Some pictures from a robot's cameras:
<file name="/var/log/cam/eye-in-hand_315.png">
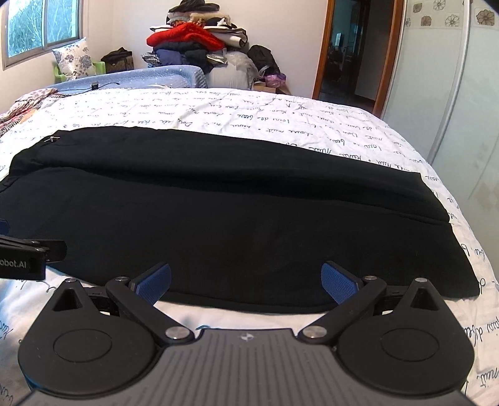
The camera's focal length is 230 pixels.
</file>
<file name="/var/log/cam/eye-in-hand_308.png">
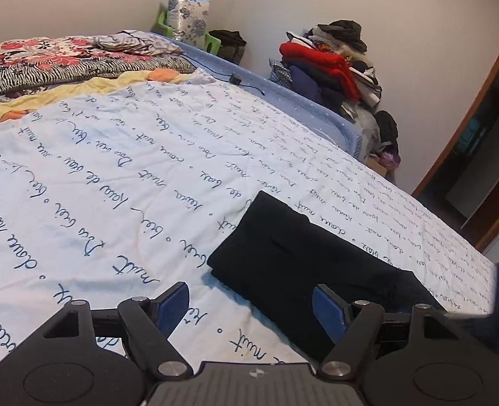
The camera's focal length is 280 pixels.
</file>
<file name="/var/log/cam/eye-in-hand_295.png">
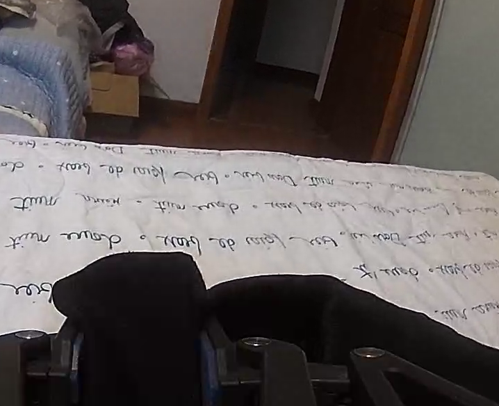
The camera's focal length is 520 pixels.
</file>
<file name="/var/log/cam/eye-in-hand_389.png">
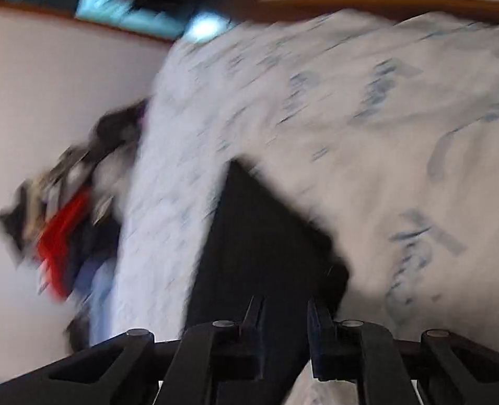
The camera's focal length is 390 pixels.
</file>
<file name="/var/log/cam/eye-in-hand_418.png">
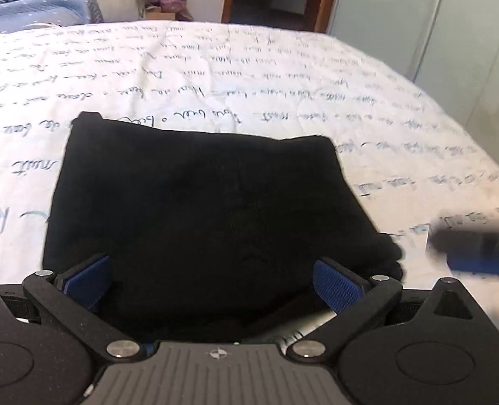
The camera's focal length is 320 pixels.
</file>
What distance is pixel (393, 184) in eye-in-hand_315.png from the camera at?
29.1cm

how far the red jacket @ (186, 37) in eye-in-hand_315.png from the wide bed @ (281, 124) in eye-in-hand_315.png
171.0cm

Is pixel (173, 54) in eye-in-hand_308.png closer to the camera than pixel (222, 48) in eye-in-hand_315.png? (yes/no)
Yes

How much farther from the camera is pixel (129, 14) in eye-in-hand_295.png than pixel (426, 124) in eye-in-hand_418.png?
170.8cm

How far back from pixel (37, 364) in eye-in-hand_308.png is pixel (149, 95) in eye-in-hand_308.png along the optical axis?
53.4cm

